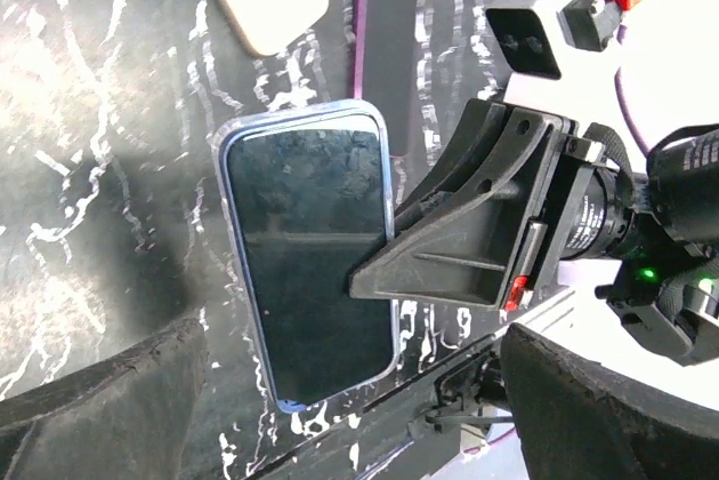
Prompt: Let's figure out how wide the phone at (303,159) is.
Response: 6.5 centimetres

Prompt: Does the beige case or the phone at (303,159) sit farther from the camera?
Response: the beige case

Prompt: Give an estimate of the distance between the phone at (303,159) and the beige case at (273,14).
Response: 18.1 centimetres

